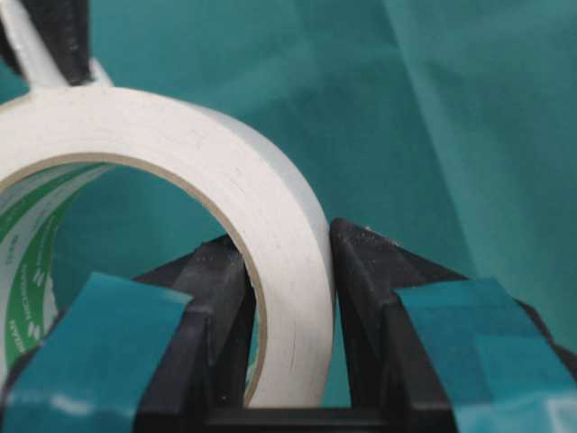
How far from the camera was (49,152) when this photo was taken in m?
0.118

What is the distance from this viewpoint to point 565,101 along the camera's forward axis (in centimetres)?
29.1

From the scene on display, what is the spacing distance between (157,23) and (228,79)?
0.052m

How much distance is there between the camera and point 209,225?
319 mm

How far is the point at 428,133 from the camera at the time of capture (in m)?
0.302

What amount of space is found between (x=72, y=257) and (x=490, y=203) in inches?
9.21

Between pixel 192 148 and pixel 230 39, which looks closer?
pixel 192 148

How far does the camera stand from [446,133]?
0.987ft

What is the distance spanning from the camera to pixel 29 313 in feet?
0.551

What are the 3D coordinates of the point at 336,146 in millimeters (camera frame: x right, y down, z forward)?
(32, -36, 309)

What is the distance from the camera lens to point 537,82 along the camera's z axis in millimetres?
293

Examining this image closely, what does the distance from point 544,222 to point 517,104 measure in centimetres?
6.2

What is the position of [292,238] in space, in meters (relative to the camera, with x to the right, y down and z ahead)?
(0.003, 0.005, 0.120)

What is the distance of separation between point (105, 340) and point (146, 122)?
0.052 meters

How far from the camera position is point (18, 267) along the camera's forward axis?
0.164 metres

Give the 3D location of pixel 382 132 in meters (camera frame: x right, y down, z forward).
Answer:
(0.056, -0.043, 0.306)

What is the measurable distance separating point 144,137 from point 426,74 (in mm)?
221

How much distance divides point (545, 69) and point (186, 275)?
0.841 ft

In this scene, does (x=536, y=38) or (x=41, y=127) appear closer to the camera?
(x=41, y=127)

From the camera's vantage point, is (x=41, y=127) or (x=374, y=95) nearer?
(x=41, y=127)

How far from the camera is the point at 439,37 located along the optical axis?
30.0cm
